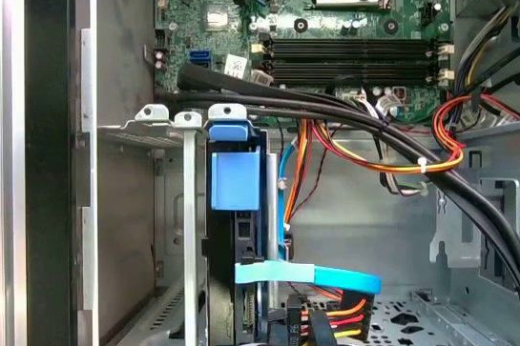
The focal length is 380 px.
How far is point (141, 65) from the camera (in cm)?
27.9
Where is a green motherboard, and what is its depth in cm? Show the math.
Position in the image: (197, 17)
Edges: (155, 17), (449, 17)
Span in pixels = 449 - 155 = 294 px
True span ≈ 24.4 cm
Depth = focal length * true span / span in pixels = 380 * 24.4 / 294 = 31.5 cm
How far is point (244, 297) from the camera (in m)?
0.177
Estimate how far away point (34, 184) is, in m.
0.152
